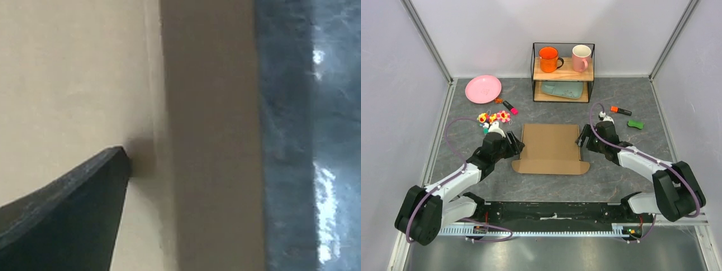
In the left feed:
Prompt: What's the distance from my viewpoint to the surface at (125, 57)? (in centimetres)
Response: 14.6

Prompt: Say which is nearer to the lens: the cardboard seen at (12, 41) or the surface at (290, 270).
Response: cardboard seen at (12, 41)

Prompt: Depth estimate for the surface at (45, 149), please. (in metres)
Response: 0.172

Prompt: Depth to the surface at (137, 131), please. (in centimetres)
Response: 14.9

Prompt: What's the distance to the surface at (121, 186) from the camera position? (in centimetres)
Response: 15.1

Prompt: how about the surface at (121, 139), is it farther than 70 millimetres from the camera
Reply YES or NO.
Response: YES

